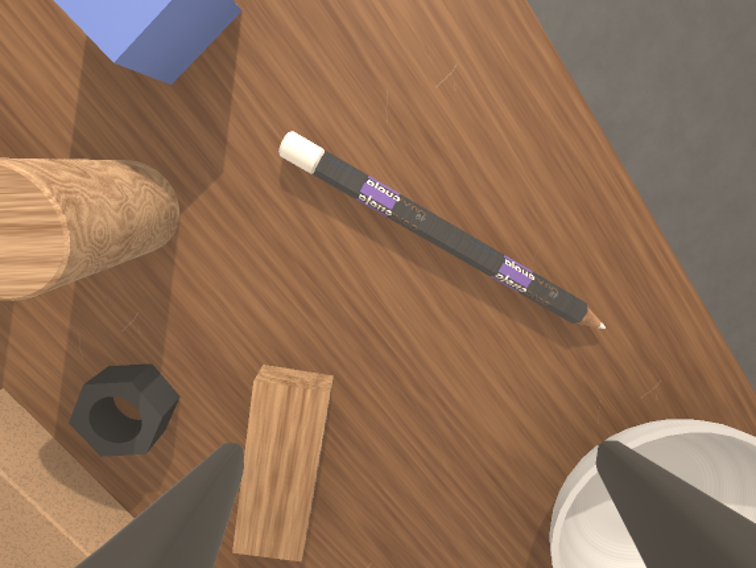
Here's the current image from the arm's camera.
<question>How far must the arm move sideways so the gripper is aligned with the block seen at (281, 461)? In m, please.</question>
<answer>Best guess: 0.051 m to the left.</answer>
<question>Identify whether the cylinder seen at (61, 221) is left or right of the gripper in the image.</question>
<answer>Left!</answer>
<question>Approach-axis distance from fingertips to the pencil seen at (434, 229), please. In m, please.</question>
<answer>0.081 m along the approach axis.</answer>
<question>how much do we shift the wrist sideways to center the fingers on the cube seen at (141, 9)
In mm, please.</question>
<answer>Should be 76 mm to the left.</answer>
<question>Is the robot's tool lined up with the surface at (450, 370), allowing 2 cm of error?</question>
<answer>No.</answer>
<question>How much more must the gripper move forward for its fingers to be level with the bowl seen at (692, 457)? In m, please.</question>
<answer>Close to 0.083 m.</answer>
